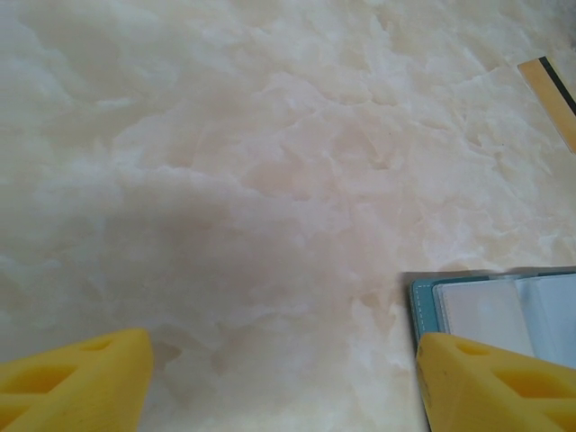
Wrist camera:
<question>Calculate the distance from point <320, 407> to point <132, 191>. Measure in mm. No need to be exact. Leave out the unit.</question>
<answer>120</answer>
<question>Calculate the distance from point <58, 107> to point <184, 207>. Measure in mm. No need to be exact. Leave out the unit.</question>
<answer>66</answer>
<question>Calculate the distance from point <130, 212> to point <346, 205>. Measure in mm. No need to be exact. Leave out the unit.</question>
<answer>104</answer>
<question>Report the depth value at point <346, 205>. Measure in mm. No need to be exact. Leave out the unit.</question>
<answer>184</answer>
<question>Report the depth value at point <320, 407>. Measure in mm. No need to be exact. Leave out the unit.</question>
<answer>148</answer>
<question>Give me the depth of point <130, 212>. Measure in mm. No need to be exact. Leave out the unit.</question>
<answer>144</answer>
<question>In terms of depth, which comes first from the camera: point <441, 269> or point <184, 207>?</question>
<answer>point <184, 207></answer>
